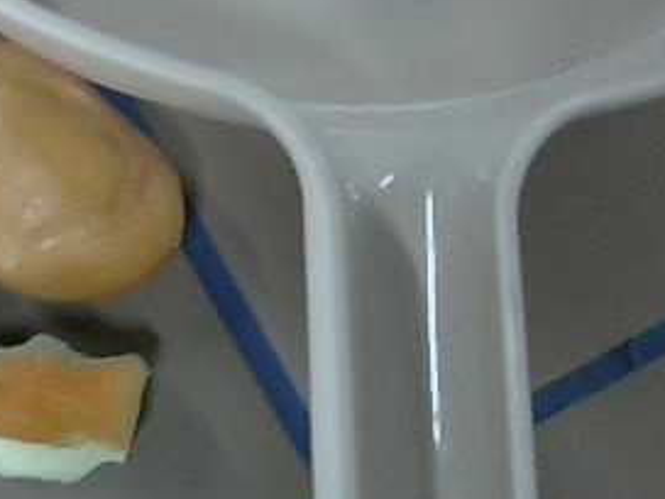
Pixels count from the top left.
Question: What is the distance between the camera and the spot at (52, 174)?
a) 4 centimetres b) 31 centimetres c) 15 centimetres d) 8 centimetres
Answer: b) 31 centimetres

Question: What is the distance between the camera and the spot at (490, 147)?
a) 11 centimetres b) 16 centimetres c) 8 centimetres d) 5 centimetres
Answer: b) 16 centimetres

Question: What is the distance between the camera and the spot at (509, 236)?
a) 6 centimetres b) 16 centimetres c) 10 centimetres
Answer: b) 16 centimetres

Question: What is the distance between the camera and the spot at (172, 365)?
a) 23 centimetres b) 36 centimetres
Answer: b) 36 centimetres

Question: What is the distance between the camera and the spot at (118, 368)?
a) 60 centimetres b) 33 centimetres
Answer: b) 33 centimetres

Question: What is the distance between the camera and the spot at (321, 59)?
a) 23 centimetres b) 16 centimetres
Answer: a) 23 centimetres

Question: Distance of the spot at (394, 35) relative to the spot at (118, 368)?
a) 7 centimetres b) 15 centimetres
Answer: b) 15 centimetres

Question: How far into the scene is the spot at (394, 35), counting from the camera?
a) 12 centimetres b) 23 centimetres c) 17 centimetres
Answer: b) 23 centimetres

